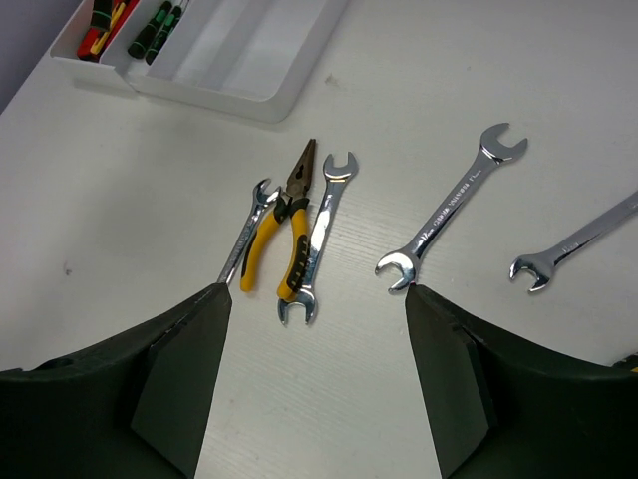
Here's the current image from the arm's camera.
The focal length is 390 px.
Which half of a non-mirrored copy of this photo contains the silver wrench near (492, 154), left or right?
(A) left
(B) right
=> B
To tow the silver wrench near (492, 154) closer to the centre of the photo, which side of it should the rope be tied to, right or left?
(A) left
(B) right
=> A
